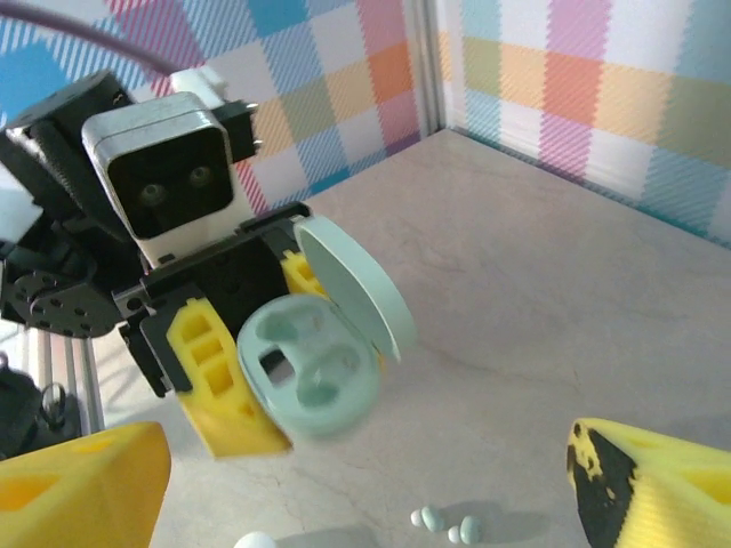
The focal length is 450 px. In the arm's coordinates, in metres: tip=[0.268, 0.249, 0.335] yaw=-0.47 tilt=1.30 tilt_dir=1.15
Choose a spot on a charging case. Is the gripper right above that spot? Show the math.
Charging case: pixel (311, 347)
Going straight down, the gripper lands: below the image
Gap right in the image ≈ -0.023 m
Gap up in the image ≈ 0.051 m
Image right, in the arm's axes = (cos(yaw), sin(yaw)) = (cos(-0.47), sin(-0.47)) = (0.892, -0.453)
Image up, in the arm's axes = (-sin(yaw), cos(yaw)) = (0.453, 0.892)
Move = gap right * image right + gap up * image up = -0.023 * (0.892, -0.453) + 0.051 * (0.453, 0.892) = (0.003, 0.056) m
Goal = tip + move = (0.268, 0.249) + (0.003, 0.056) = (0.271, 0.305) m
Distance to move = sqrt(0.003^2 + 0.056^2) = 0.056 m
Lined up (within 0.02 m)? 0.056 >= 0.02, so no
